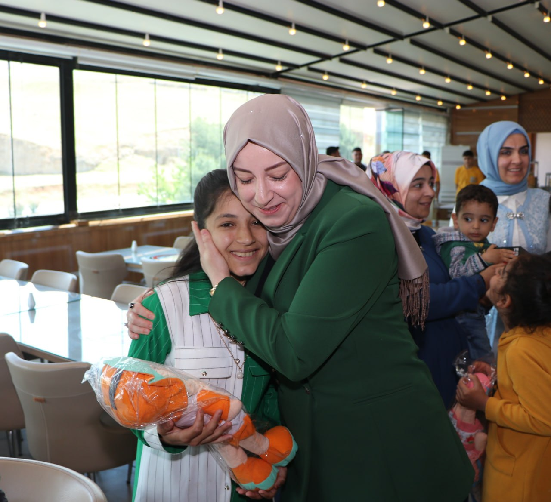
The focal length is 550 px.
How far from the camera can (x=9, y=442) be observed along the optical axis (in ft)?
11.7

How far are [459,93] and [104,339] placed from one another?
15185 millimetres

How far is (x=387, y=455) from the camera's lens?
134 centimetres

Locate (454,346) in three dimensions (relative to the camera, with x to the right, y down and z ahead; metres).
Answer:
(0.75, 0.40, 2.31)

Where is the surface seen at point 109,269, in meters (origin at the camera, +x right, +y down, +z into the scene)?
(-1.71, 0.19, 5.73)

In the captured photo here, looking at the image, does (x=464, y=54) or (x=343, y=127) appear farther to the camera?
(x=343, y=127)

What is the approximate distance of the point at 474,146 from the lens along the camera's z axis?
1892 cm

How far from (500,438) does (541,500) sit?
0.23m

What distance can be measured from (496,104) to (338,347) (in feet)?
62.2

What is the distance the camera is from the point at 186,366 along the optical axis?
4.89 ft

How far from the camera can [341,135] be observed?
14.1 meters

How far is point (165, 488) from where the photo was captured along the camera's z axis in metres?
1.52

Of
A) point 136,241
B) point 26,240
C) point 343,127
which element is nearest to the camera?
point 26,240

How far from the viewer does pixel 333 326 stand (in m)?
1.19

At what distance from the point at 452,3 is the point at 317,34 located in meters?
2.02

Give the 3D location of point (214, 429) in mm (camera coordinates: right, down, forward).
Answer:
(-139, 405, 1261)

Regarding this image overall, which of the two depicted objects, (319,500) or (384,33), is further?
(384,33)

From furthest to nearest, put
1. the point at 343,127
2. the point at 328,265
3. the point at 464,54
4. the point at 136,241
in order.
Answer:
the point at 343,127 → the point at 464,54 → the point at 136,241 → the point at 328,265

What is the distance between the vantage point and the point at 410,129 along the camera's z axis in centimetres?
1692

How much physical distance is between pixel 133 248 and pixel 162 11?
2.93 meters

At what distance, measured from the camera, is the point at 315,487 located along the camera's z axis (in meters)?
1.40

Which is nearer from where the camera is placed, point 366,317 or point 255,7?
point 366,317

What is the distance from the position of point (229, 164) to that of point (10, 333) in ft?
8.66
